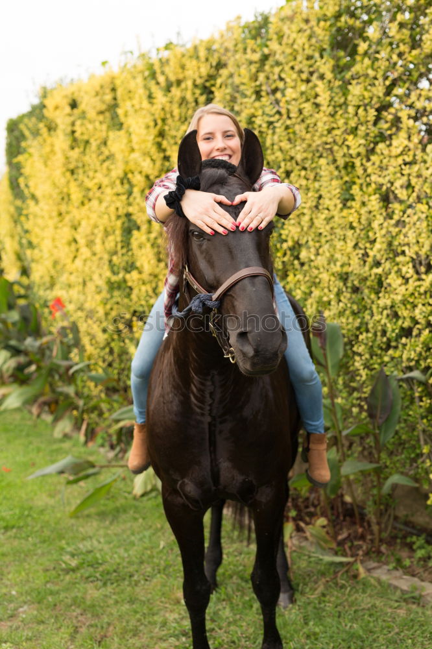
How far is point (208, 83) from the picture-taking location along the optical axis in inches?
179

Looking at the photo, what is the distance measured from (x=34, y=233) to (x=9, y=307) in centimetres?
167

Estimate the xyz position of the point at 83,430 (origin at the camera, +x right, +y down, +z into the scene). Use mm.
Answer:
(-1651, 1320, 6156)

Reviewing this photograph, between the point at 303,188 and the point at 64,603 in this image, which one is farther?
the point at 303,188

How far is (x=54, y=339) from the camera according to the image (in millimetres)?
6734

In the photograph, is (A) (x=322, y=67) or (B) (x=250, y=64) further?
(B) (x=250, y=64)

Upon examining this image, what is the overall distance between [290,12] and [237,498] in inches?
135

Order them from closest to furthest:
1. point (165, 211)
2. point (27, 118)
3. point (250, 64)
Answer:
1. point (165, 211)
2. point (250, 64)
3. point (27, 118)

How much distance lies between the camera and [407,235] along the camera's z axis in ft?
10.4

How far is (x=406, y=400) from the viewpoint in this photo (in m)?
3.32

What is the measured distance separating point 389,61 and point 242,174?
1.99 meters

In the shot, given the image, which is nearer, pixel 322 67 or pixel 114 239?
pixel 322 67

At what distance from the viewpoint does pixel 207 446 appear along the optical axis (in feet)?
6.93

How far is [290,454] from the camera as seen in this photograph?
2422mm

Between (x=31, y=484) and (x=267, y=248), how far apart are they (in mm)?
4288

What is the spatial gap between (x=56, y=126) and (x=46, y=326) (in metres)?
3.18

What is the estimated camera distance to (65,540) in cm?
398

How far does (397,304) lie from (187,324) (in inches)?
71.4

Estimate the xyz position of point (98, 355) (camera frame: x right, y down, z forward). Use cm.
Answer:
(-148, 39, 620)

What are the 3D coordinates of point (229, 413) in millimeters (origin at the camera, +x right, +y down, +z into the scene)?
(56, 373, 2070)

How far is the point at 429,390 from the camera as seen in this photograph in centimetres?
317

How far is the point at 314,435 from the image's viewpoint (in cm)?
278

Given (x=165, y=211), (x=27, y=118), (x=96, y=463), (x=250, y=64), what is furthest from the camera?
(x=27, y=118)
